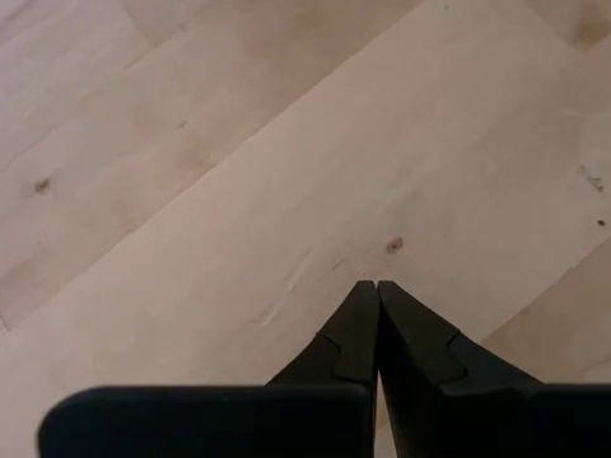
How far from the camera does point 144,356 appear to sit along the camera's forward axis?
131 mm

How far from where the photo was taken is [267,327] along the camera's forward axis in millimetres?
126

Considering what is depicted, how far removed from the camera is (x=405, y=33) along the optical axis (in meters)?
0.132

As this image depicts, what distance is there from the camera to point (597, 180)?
11.6 centimetres

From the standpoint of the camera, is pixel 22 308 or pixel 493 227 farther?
pixel 22 308

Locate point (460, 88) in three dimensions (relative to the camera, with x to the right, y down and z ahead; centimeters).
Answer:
(4.9, -4.4, 12.6)

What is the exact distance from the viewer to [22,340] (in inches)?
5.42

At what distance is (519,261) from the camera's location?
0.382 ft

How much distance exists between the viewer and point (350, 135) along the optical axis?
130mm

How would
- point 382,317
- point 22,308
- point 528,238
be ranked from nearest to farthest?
point 382,317 → point 528,238 → point 22,308

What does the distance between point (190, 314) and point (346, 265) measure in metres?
0.051

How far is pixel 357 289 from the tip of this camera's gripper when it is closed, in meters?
0.012

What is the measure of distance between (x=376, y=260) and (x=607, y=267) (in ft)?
0.221

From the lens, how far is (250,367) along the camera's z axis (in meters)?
0.125

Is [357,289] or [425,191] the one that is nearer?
[357,289]

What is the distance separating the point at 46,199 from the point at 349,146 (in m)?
0.102

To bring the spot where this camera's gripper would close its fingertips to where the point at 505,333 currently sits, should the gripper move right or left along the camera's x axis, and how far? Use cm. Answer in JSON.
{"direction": "right", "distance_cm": 3.9}

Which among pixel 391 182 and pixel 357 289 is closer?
pixel 357 289

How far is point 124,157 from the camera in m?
0.141

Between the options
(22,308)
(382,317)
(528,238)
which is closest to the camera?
(382,317)

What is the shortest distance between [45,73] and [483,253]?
6.26 inches

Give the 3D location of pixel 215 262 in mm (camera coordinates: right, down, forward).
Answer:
(-28, 11, 131)

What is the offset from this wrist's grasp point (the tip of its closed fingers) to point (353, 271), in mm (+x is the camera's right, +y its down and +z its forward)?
(-4, -7, 16)

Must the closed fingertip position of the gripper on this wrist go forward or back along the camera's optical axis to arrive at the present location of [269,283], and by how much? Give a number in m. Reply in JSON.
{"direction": "forward", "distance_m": 0.019}

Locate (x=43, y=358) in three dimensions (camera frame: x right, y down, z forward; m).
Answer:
(-0.082, 0.041, 0.136)

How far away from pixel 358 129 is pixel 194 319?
0.257 ft

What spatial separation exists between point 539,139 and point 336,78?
0.066m
